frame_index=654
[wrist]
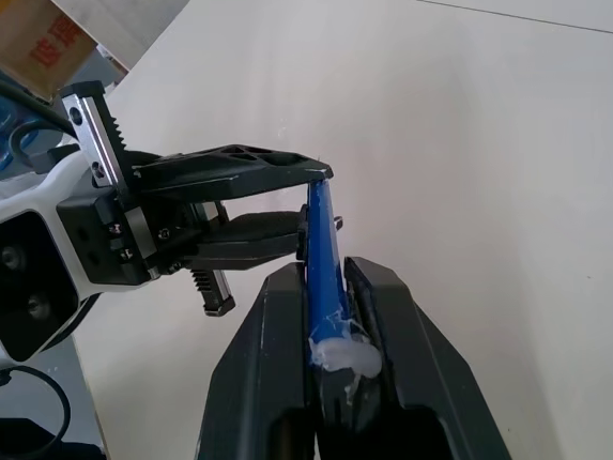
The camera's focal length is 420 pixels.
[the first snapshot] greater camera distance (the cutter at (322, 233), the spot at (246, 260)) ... the spot at (246, 260)
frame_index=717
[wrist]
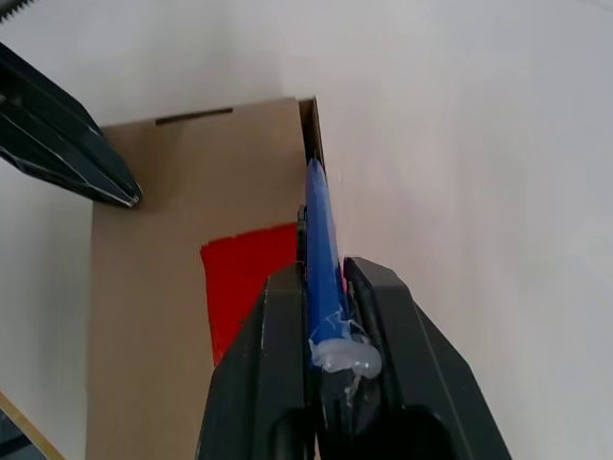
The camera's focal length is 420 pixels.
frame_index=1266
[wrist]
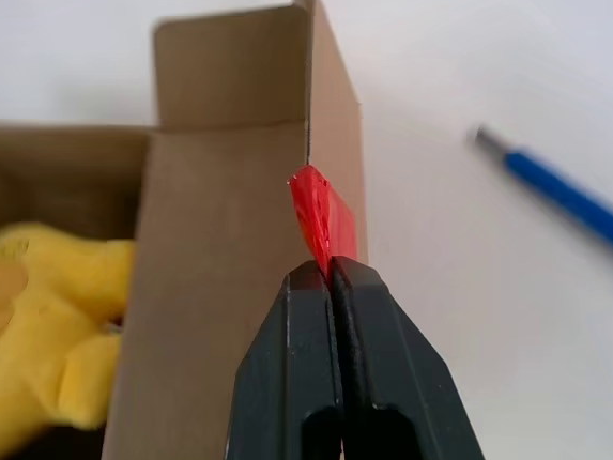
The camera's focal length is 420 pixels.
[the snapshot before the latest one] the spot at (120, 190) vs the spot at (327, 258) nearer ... the spot at (327, 258)
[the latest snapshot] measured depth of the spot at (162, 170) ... 7.2 inches
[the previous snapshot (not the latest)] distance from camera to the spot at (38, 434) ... 7.9 inches
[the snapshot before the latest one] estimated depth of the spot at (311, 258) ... 3.4 inches
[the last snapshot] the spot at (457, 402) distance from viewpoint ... 2.3 inches
